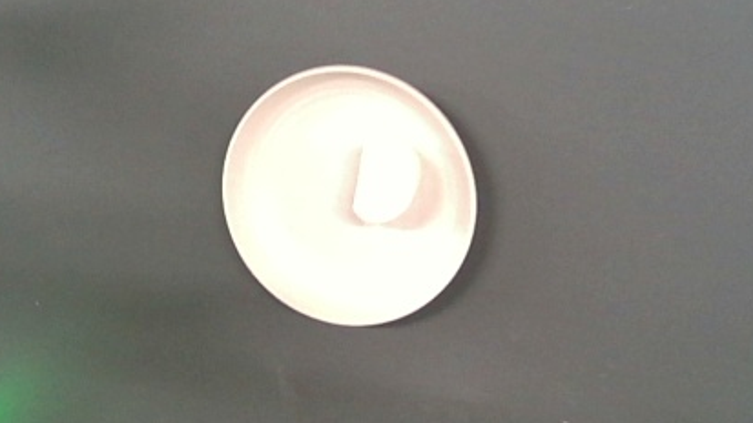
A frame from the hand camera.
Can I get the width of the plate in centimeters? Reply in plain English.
The true width of the plate is 19.3 cm.
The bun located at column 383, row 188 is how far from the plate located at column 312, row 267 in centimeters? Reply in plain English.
The Euclidean distance from the plate to the bun measures 10.0 cm.
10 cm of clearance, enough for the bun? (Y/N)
Y
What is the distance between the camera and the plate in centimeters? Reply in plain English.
From where the picture was taken, the plate is about 55.5 cm away.
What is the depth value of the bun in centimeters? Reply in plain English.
From the viewpoint of this photo, the bun is 49.6 cm away.
